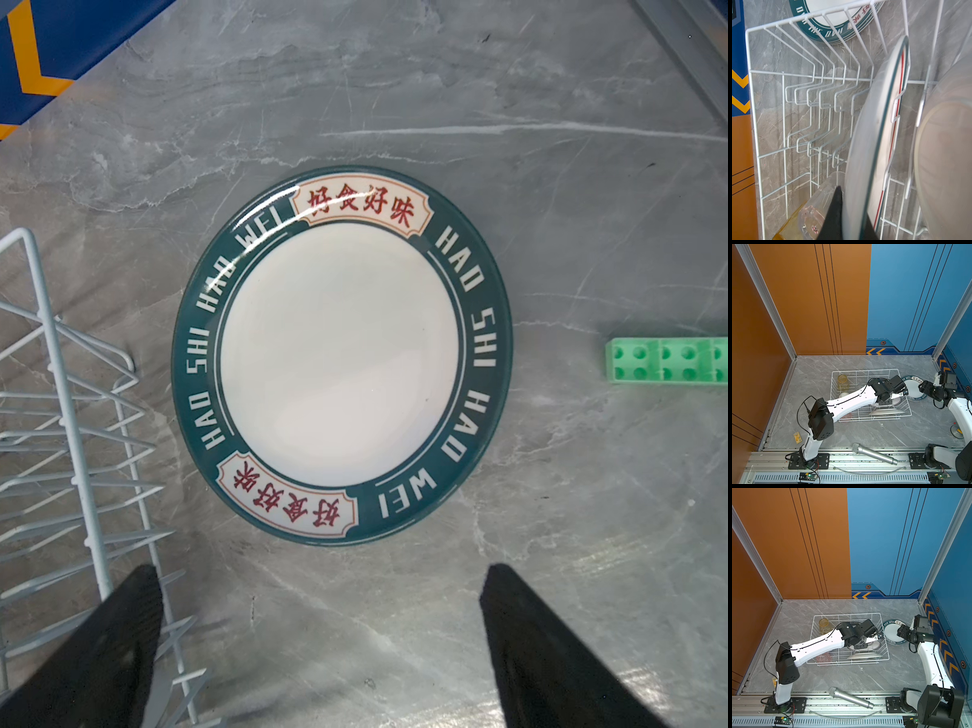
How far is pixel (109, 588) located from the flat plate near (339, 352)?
~15.3 cm
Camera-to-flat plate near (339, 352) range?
~24.6 cm
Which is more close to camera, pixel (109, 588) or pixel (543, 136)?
pixel (109, 588)
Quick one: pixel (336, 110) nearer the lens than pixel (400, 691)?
nope
